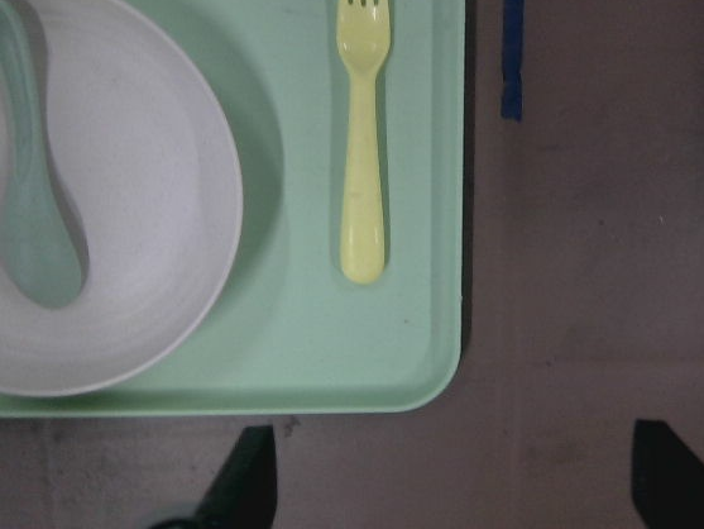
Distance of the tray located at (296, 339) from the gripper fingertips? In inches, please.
approx 6.4 in

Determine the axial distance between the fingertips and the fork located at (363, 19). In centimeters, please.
The fork located at (363, 19): 13.7 cm.

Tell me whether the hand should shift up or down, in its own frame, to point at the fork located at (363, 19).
Move up.

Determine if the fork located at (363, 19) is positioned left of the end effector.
Yes.

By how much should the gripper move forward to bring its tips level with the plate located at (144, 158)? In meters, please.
Roughly 0.136 m.

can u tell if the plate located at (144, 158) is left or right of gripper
I'm going with left.

